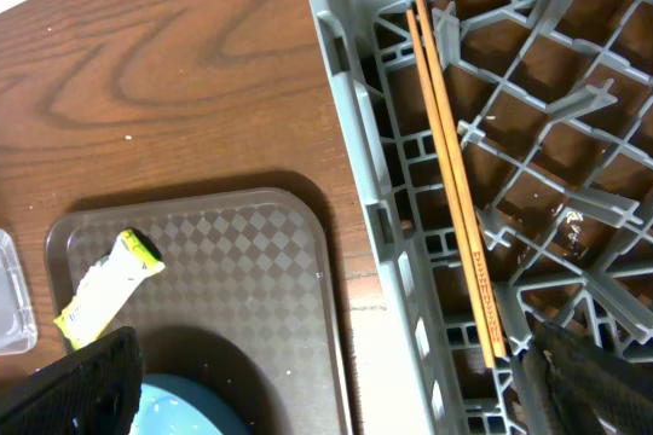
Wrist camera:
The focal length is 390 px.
Input: Horizontally speaking, is the light-blue bowl at pixel x=200, y=416 right of the tool tip?
Output: no
Input: How far in front of the tool tip does the grey rack at pixel x=635, y=328 sit along the approach axis, ignoring sideways offset?
Output: 7.0 cm
Input: In which lateral direction, left or right, does the grey rack at pixel x=635, y=328 sit relative to the gripper?
Output: right
Input: Going 24 cm along the direction the fingers point: short of the light-blue bowl at pixel x=200, y=416 still?
Output: no
